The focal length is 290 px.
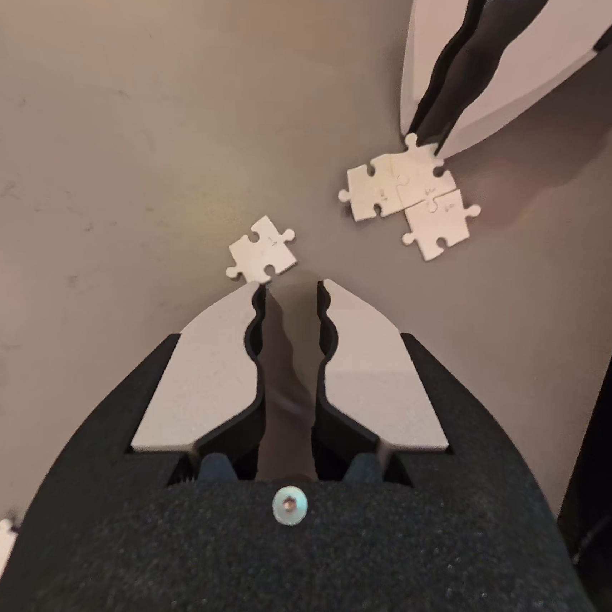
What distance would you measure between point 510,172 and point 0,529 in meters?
0.31

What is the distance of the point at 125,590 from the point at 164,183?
6.15 inches

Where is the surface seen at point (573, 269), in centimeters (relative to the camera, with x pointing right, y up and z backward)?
(13.9, 2.0, -15.6)

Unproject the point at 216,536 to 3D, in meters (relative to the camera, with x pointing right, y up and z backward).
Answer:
(-0.014, -0.036, -0.045)

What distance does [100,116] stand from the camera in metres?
0.14

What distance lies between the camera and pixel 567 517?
17.6 centimetres

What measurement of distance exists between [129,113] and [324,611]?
0.658ft

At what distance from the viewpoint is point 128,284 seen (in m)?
0.14

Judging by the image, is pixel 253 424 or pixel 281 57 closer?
pixel 253 424

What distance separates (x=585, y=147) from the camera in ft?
0.52

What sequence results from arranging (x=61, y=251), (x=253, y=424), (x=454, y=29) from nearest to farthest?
(x=253, y=424) → (x=454, y=29) → (x=61, y=251)

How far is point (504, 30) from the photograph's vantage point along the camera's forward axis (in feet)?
0.51

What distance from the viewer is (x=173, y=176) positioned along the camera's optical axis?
14.6 cm

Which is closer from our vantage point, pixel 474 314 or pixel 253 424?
pixel 253 424

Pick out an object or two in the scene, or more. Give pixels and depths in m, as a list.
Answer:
- grey table [137, 129]: 0.145 m

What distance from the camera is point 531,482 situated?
0.190 feet

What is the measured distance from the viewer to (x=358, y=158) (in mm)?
151

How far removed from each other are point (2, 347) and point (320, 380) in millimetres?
170
